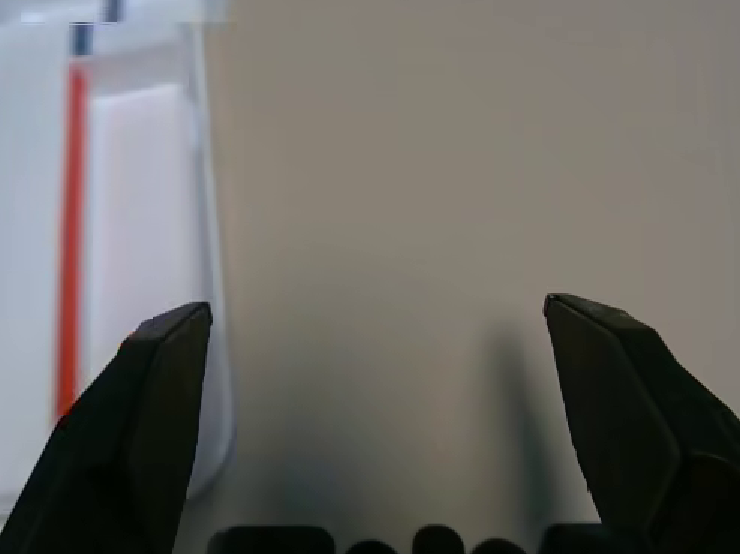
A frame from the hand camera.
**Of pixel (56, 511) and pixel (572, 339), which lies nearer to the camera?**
Pixel (56, 511)

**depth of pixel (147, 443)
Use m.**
0.09m

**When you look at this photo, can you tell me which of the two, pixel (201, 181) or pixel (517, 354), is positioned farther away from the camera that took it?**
Pixel (201, 181)

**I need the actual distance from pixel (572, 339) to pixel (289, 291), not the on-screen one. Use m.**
0.07m

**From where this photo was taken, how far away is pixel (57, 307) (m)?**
0.15m

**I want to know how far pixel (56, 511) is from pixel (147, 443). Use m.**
0.02m

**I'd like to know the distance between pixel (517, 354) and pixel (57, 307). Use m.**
0.12m

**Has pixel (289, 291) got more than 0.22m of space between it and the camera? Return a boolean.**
False

